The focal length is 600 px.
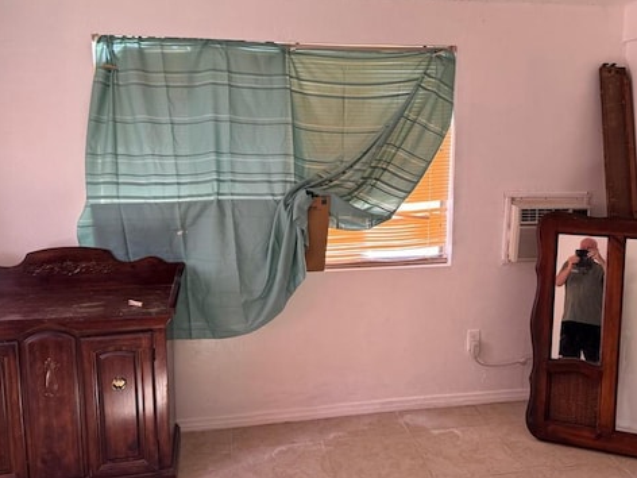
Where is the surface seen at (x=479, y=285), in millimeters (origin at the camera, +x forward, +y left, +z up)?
(3169, -865, -249)

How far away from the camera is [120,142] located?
9.03 feet

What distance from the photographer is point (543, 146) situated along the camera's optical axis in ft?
10.0

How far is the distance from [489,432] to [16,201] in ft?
8.11

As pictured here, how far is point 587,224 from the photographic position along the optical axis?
273 centimetres

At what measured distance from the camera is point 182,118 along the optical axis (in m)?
2.77

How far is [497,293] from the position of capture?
3190 millimetres

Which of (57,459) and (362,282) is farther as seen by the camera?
(362,282)

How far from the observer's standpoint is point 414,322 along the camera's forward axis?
3.16 metres

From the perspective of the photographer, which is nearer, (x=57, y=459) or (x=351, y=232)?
(x=57, y=459)

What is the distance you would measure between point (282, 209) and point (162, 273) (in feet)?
2.03

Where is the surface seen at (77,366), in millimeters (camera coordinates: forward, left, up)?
(2400, 922, -488)

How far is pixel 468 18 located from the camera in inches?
114

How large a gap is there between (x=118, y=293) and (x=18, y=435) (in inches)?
25.3

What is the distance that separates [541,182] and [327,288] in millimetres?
1262

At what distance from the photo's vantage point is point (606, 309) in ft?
8.83

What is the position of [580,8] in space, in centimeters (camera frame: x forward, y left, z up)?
(296, -136, 119)

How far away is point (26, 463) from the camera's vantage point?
2.46m

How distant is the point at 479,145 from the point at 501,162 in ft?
0.50

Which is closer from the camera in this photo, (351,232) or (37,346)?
(37,346)

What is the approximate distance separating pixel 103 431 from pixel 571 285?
2139mm
